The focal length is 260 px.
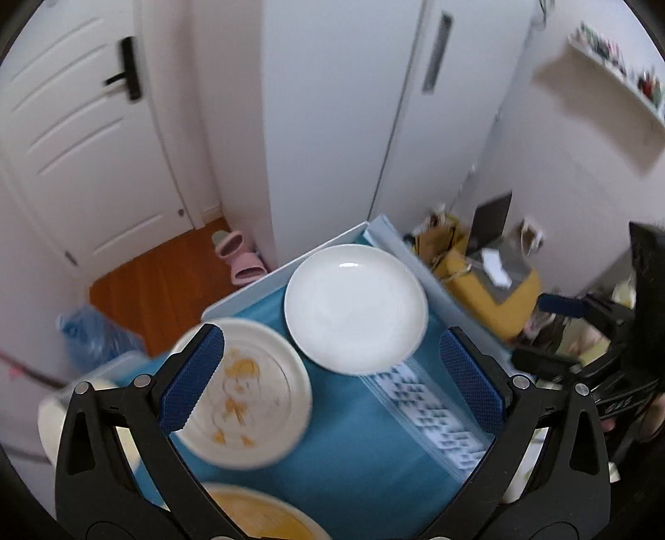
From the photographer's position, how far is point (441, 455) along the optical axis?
0.222m

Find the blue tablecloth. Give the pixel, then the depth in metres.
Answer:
[353, 449], 0.228 metres

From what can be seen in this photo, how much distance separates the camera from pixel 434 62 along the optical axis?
0.393m

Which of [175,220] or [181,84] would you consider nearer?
[181,84]

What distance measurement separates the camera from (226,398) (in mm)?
242

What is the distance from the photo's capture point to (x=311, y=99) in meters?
0.351

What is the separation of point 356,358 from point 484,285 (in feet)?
2.173

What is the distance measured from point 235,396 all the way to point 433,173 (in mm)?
794

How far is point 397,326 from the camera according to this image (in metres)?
0.312

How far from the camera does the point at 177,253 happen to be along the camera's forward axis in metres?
1.164

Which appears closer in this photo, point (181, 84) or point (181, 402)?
point (181, 402)

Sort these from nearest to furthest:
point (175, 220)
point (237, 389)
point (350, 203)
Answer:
point (237, 389) < point (350, 203) < point (175, 220)

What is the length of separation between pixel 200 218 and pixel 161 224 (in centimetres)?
22.4

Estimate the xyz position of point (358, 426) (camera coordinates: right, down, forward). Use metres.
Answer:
(0.028, 0.193, 0.244)

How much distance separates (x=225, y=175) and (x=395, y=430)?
83.7cm

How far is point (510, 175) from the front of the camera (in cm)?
96.5

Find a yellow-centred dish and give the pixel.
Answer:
(262,515)

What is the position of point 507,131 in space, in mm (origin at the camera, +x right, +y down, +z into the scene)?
(786, -566, 862)

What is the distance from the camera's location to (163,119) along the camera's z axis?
0.731 meters
